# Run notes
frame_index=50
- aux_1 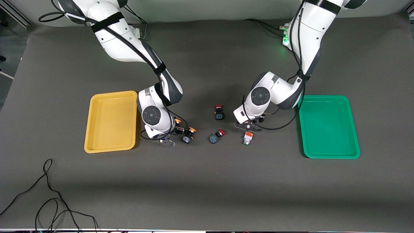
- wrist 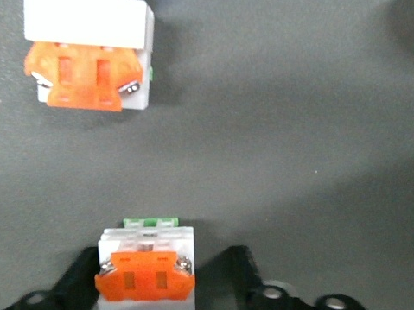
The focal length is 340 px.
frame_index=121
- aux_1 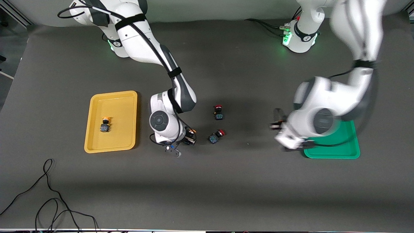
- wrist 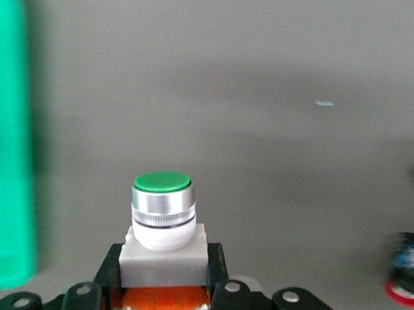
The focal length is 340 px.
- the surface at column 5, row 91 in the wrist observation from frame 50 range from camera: 130 mm
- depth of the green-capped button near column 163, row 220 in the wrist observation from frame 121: 141 mm
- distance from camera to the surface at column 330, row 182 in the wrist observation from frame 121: 347 mm
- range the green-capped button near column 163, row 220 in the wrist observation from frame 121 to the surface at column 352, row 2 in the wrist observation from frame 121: 243 mm
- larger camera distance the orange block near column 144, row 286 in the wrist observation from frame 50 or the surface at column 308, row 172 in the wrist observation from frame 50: The surface at column 308, row 172 in the wrist observation from frame 50
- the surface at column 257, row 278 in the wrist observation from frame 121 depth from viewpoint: 402 mm
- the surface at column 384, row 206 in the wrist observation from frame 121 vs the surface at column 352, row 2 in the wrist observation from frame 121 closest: The surface at column 352, row 2 in the wrist observation from frame 121
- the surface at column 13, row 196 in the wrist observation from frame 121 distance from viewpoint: 345 mm
